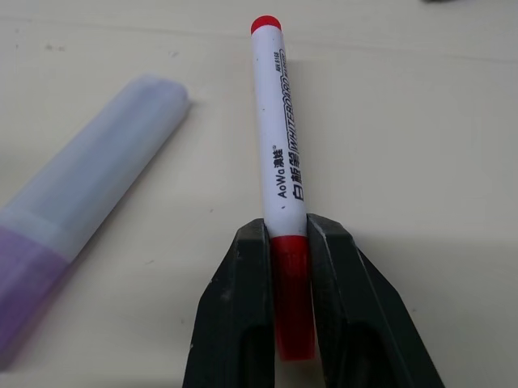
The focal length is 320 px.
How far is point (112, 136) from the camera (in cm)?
11.9
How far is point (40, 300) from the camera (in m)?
0.097
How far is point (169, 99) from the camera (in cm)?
13.2
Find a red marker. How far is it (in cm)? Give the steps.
Pixel: (283, 191)
Edges: (262, 189), (301, 186)
Apparent span = √((301 - 262)² + (189 - 186)²) = 39 px
Actual span ≈ 1.2 cm
Depth = focal length × actual span / apparent span = 320 × 1.2 / 39 = 9.8 cm
